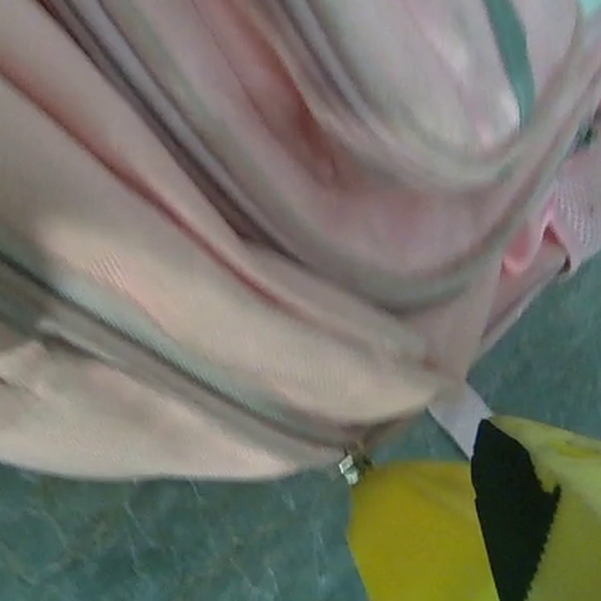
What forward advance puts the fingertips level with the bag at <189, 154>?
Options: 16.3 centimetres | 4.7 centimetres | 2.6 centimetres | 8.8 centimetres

4.7 centimetres

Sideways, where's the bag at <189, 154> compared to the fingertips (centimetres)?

Left: 0.6 centimetres

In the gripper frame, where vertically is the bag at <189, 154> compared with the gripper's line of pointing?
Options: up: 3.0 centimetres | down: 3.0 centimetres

up: 3.0 centimetres

